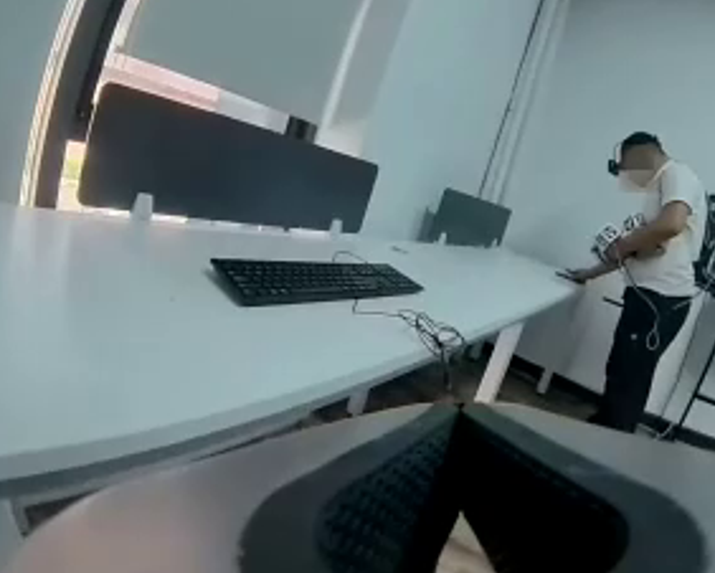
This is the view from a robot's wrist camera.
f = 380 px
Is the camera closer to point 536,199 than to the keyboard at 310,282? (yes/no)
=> no
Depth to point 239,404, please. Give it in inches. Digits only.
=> 14
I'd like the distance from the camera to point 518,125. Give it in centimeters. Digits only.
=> 180
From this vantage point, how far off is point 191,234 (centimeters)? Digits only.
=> 79
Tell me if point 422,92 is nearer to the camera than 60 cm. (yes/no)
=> no
